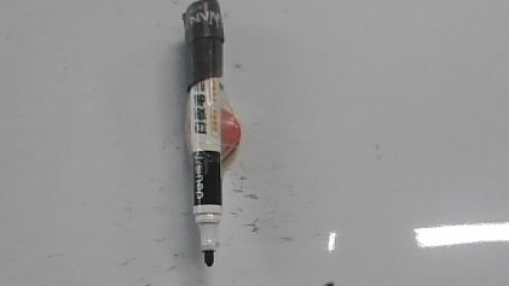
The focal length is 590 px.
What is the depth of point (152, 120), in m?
0.332
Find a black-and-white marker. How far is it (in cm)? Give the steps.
Pixel: (206, 126)
Opposite edges: (202, 0), (210, 264)
Span in the image = √((210 − 202)² + (264 − 0)²) = 264 px
Real span ≈ 13.8 cm
Distance from the camera = focal length × real span ÷ span in the image = 590 × 13.8 ÷ 264 = 30.8 cm
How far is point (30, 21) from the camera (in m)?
0.336
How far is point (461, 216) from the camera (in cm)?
33.0
